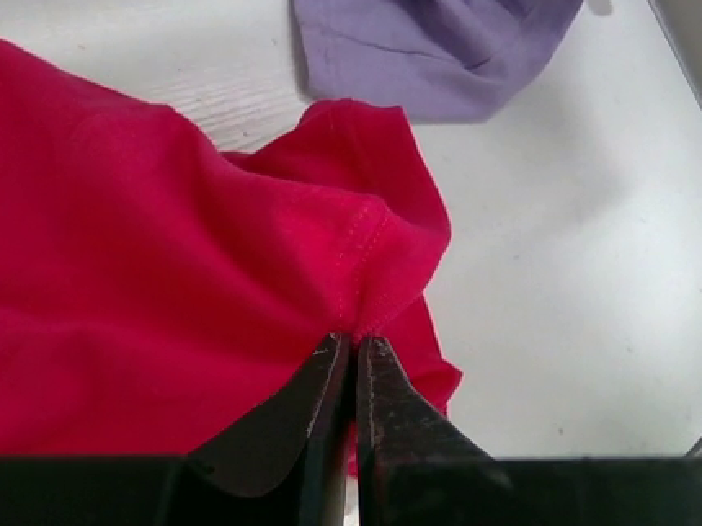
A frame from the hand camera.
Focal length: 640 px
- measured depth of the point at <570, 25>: 44.9 centimeters
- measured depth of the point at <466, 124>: 40.9 centimeters
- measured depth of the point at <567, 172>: 44.3 centimeters
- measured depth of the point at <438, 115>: 39.4 centimeters
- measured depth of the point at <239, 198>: 23.7 centimeters
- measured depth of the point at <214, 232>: 24.6 centimeters
